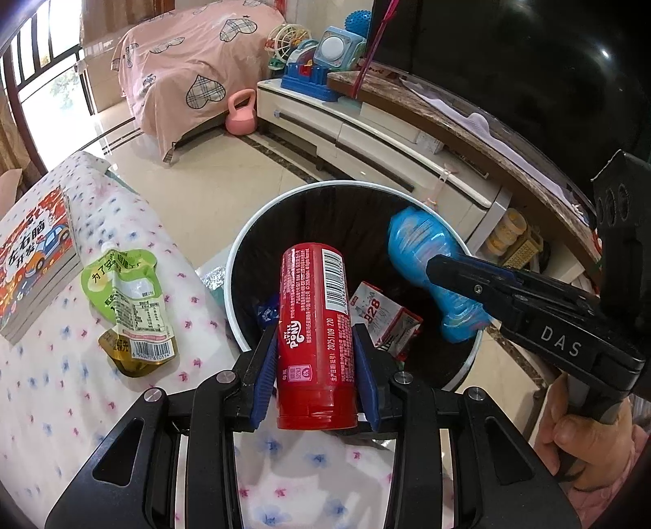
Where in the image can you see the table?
(61, 407)

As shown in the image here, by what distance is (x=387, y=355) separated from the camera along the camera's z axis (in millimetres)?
92

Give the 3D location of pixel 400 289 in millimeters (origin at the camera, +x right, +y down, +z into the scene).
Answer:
(95, 24, 262)

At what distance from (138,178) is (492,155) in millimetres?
1473

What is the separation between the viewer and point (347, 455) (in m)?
0.130

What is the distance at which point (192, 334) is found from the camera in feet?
0.527

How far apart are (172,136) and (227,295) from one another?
1216mm

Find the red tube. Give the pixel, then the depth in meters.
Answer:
(315, 337), 0.097 meters

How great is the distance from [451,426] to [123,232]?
29.5cm

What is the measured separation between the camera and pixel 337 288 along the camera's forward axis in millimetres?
113

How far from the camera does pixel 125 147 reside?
1.190m

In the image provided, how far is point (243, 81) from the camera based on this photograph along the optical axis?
99.5 cm

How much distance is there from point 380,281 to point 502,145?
677 millimetres

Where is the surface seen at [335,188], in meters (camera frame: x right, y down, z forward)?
(0.021, -0.073, 0.225)

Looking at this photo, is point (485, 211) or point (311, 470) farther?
point (485, 211)

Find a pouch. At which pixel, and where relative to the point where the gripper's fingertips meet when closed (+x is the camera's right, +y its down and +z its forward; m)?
[128,309], offset (-0.133, -0.005, 0.013)

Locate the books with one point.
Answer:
(34, 260)

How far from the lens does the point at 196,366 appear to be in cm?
15.0

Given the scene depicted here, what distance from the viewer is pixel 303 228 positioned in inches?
9.74

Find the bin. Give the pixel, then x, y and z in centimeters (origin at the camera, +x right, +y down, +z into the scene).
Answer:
(240, 260), at (-5.4, -0.5, 18.0)

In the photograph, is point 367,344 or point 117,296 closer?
point 367,344

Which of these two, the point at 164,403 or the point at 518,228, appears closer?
the point at 164,403
